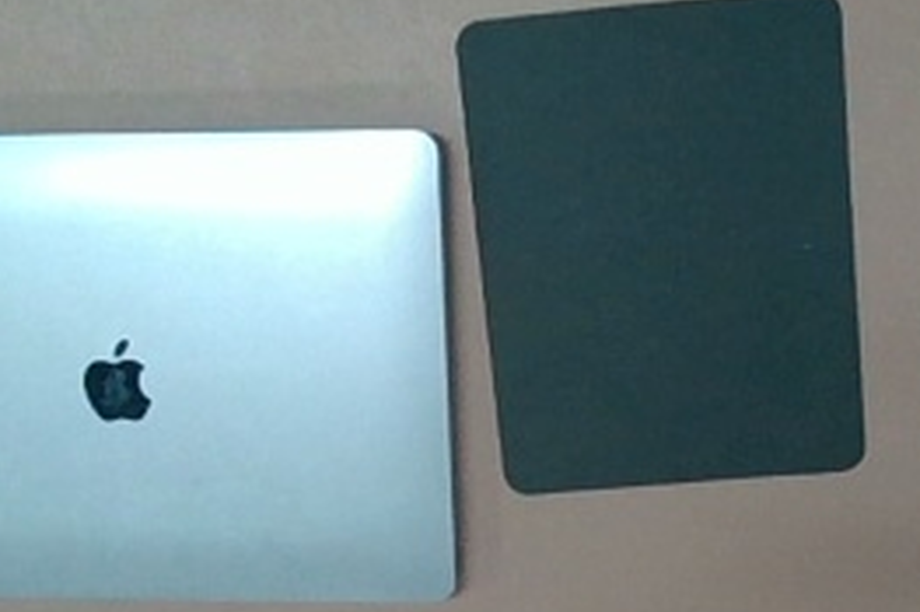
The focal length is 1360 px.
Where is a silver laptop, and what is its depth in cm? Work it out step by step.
Location: (103, 365)
Endpoints: (104, 138), (110, 596)
Size in the image = sqrt((110 - 104)^2 + (596 - 138)^2) = 458 px
True size: about 20.9 cm
Depth = focal length * true size / size in the image = 1360 * 20.9 / 458 = 62.1 cm
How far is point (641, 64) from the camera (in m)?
0.577
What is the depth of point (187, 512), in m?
0.623
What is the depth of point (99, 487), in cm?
62.3
